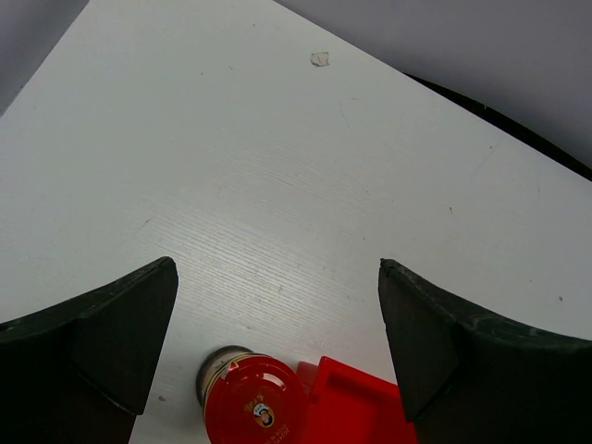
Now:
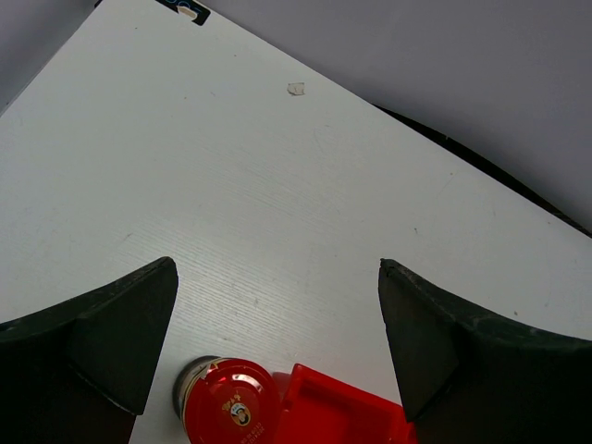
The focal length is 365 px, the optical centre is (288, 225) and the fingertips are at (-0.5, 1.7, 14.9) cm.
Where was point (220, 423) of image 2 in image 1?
[243, 424]
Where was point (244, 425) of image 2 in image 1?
[268, 426]
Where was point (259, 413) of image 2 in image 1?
[283, 413]
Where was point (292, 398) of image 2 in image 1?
[319, 391]
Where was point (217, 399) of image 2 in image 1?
[239, 399]
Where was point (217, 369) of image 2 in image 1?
[238, 368]
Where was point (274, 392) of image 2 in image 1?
[299, 390]
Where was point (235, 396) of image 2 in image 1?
[258, 396]
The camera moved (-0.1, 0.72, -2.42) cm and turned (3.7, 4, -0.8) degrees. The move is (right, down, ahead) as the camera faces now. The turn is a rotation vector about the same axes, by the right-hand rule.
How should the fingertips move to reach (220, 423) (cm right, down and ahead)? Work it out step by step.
In image 1: (243, 424)
Lens distortion: small
Without the rotation = (243, 424) rotated by (-3.7, -4, 0.8) degrees = (211, 457)
Disparity in y = 457 - 423 = 34 px
Pixels from centre = 457 - 225 = 232 px
Depth = (focal length * move down - pixels from centre * move ahead) / disparity = (365 * 0.72 - 232 * (-2.42)) / 34 = (262.8 - (-561.44)) / 34 = 824.24 / 34 = 24.2 cm
Right of the camera ~ -4.6 cm
Down from the camera ~ 13.3 cm
Offset = (right, down, depth) - fingertips = (-4.6, 13.3, 24.2) - (-0.5, 1.7, 14.9) = (-4.1, 11.6, 9.3) cm
Would the fingertips close on that exact spot? no
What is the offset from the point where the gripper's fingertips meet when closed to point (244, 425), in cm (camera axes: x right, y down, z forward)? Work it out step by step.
In image 1: (268, 426)
Lens distortion: small
Without the rotation = (268, 426) rotated by (-3.7, -4, 0.8) degrees = (238, 459)
Disparity in y = 459 - 425 = 34 px
Pixels from centre = 459 - 225 = 234 px
Depth = (focal length * move down - pixels from centre * move ahead) / disparity = (365 * 0.72 - 234 * (-2.42)) / 34 = (262.8 - (-566.28)) / 34 = 829.08 / 34 = 24.4 cm
Right of the camera = (x - centre x) * depth / focal length = (244 - 288) * 24.4 / 365 = -2.9 cm
Down from the camera = (y - centre y) * depth / focal length = (425 - 225) * 24.4 / 365 = 13.4 cm
Offset = (right, down, depth) - fingertips = (-2.9, 13.4, 24.4) - (-0.5, 1.7, 14.9) = (-2.4, 11.7, 9.5) cm
Would the fingertips close on that exact spot? no
